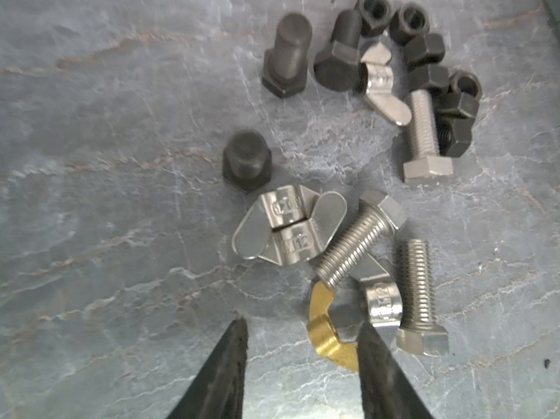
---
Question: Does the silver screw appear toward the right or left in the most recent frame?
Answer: right

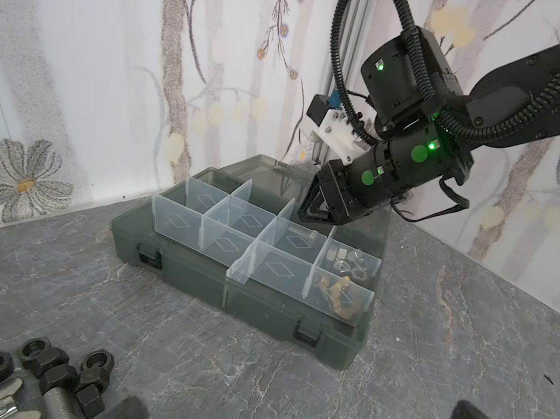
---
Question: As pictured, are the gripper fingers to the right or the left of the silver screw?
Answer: right

